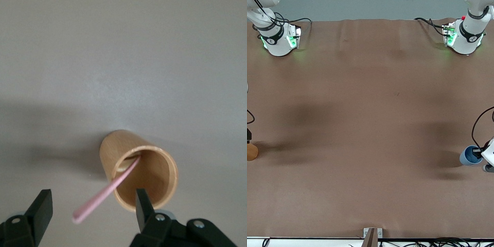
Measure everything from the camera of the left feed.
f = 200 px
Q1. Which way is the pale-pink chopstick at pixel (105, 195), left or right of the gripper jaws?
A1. Right.

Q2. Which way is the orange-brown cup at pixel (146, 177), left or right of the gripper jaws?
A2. Right.

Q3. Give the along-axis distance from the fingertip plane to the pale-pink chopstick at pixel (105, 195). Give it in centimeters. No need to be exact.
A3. 3 cm.

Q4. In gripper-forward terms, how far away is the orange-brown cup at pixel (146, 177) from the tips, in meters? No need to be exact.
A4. 0.11 m.

